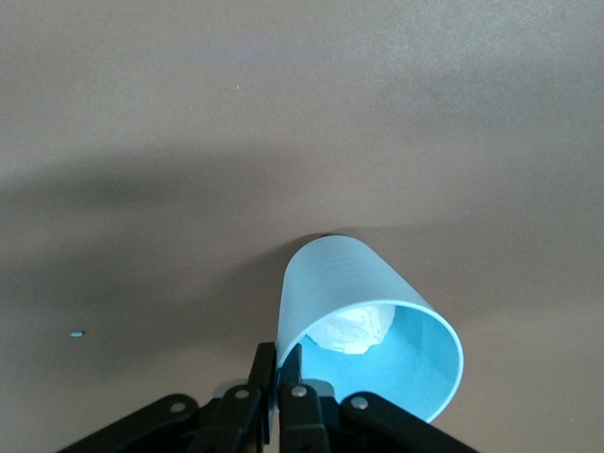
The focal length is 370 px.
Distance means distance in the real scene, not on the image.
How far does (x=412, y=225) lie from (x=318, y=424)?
14.4cm

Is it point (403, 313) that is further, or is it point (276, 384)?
point (403, 313)

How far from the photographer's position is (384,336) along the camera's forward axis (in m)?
0.204

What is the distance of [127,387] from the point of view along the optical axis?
0.254 m

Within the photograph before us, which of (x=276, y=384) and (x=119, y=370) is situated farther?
(x=119, y=370)

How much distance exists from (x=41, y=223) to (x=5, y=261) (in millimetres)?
39

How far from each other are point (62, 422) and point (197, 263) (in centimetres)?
17.0

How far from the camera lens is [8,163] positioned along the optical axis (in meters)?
0.204

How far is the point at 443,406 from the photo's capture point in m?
0.149

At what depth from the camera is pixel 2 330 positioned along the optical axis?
240 mm

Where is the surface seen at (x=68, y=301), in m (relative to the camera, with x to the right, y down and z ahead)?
(-0.151, 0.047, 0.232)

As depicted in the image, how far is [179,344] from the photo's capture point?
0.242 meters

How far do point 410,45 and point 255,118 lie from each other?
0.286 feet

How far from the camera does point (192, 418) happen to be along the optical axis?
0.107 metres

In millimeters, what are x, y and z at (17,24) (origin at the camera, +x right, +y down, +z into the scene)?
(-143, -102, 182)

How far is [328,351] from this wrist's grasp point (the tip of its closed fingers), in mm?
49

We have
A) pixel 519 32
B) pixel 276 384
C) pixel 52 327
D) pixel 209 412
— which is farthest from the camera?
pixel 52 327

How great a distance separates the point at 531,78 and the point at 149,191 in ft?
0.707

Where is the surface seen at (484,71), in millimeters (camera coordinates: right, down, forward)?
(93, -81, 187)

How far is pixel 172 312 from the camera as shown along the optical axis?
234 mm

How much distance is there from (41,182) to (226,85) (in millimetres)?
122

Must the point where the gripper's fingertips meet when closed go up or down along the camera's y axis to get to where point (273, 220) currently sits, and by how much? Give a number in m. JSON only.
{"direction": "up", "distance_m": 0.064}

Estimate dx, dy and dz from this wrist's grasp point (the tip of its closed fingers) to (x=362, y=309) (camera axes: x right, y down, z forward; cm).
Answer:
(4.4, -1.4, 4.3)

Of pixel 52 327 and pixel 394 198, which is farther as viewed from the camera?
pixel 52 327

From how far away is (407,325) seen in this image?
0.192 metres

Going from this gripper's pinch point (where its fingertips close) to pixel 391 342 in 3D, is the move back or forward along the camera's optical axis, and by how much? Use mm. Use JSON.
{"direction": "forward", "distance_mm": 34}

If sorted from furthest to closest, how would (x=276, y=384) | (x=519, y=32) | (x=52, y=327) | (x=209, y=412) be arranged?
(x=52, y=327), (x=519, y=32), (x=276, y=384), (x=209, y=412)
